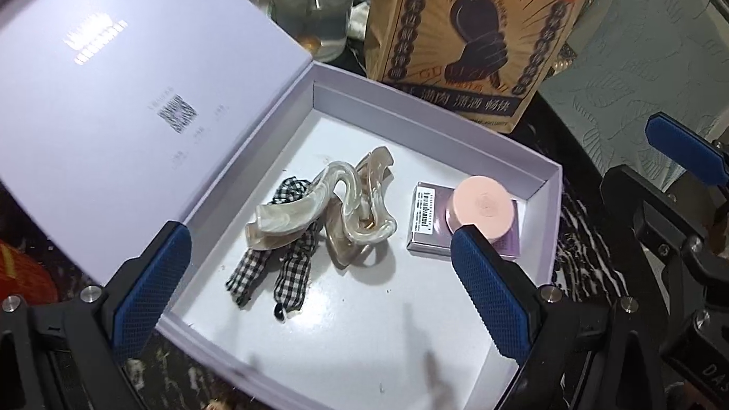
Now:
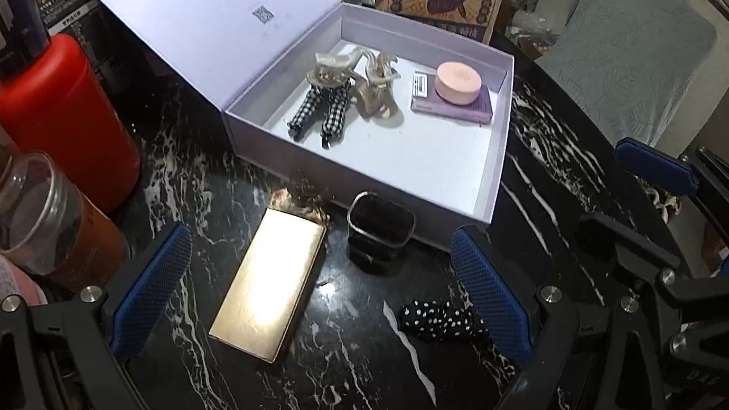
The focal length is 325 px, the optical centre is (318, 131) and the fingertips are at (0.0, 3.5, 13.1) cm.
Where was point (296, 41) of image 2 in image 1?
[234, 154]
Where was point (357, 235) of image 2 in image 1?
out of view
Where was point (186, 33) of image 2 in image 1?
[60, 165]
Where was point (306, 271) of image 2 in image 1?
out of view
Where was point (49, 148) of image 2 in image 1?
out of view
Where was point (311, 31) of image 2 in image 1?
[260, 127]
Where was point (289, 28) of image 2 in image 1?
[222, 134]
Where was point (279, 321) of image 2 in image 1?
out of view
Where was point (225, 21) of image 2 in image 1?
[117, 135]
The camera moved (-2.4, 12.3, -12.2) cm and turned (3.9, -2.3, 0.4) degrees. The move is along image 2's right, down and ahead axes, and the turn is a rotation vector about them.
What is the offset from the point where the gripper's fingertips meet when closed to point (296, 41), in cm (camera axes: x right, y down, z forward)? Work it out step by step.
Same point in image 1: (234, 154)
Lens distortion: small
Corrected for the turn = (234, 154) rotated by (-3.9, 2.3, -0.4) degrees = (247, 177)
Parallax in y = 177 - 41 = 136 px
Pixels from centre = 177 - 131 = 46 px
Depth = (focal length · move down - pixels from centre · move ahead) / parallax = (325 · 12.3 - 46 · (-12.2)) / 136 = (3997.5 - (-561.2)) / 136 = 4558.7 / 136 = 33.5 cm
Right of the camera ≈ -2.3 cm
Down from the camera ≈ -9.6 cm
Offset = (right, down, depth) - fingertips = (-2.3, -9.6, 33.5) - (0.0, 3.5, 13.1) = (-2.3, -13.1, 20.4) cm
Between the fingers? no
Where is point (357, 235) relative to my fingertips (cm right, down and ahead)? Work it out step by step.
Same point in image 1: out of view, so can't triangulate
Depth by eye ≈ 21.0 cm
Right of the camera ≈ 2.6 cm
Down from the camera ≈ 7.0 cm
Offset = (right, down, depth) - fingertips = (2.6, 7.0, 21.0) - (0.0, 3.5, 13.1) = (2.6, 3.5, 7.9) cm
Between the fingers? no
